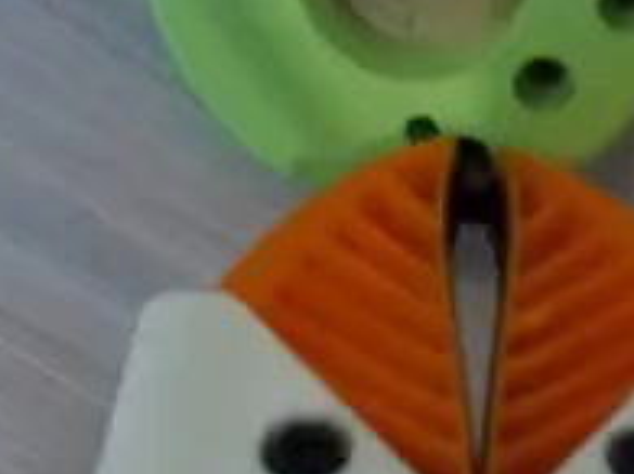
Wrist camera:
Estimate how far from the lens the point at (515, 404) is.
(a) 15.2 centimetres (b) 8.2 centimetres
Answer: (a) 15.2 centimetres
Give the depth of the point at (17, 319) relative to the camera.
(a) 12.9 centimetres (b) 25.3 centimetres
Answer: (b) 25.3 centimetres
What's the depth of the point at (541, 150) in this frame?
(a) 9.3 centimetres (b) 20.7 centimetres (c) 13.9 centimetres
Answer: (b) 20.7 centimetres
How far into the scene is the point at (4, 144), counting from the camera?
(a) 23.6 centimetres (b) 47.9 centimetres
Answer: (a) 23.6 centimetres
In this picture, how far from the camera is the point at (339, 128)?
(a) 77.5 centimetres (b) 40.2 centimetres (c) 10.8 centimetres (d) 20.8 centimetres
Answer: (d) 20.8 centimetres
